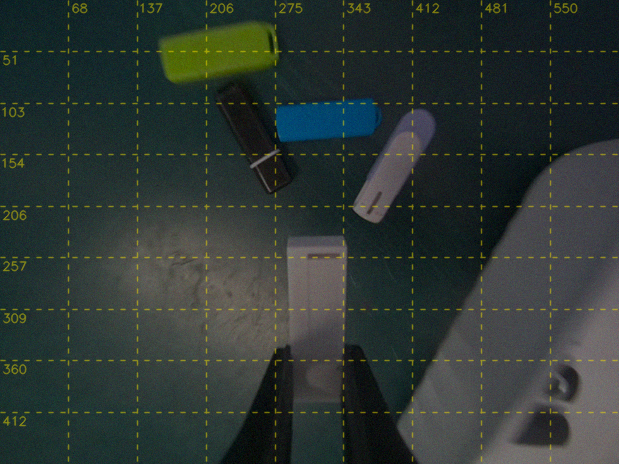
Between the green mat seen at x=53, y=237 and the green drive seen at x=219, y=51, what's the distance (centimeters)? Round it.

~14 centimetres

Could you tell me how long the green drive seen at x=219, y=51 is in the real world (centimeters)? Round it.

~6 centimetres

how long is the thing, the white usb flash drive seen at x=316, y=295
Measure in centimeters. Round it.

~5 centimetres

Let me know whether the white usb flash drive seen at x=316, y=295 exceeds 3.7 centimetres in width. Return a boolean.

false

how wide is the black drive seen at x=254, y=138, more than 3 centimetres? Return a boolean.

false

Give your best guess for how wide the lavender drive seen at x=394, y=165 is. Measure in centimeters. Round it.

~2 centimetres

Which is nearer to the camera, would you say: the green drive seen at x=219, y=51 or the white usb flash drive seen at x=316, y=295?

the white usb flash drive

